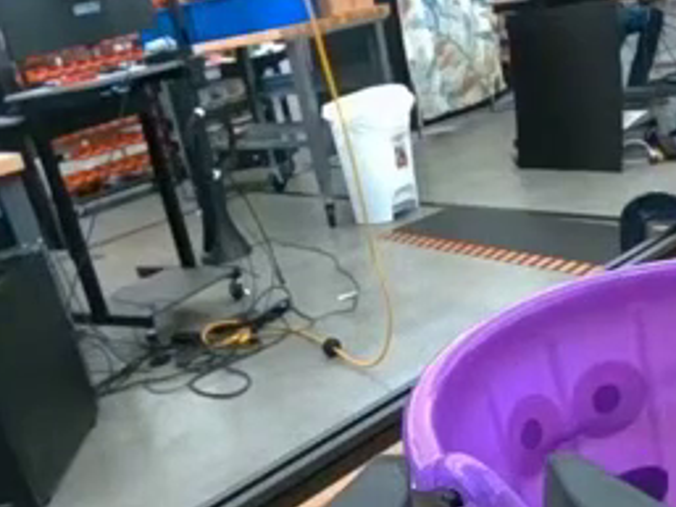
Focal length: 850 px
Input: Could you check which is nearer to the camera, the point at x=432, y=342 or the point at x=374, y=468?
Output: The point at x=374, y=468.
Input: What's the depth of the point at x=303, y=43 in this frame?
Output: 14.0 ft.
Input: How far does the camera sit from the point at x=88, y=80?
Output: 10.4 ft.
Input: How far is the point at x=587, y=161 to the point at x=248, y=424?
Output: 8.8 ft.
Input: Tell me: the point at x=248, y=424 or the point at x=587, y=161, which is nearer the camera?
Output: The point at x=248, y=424.
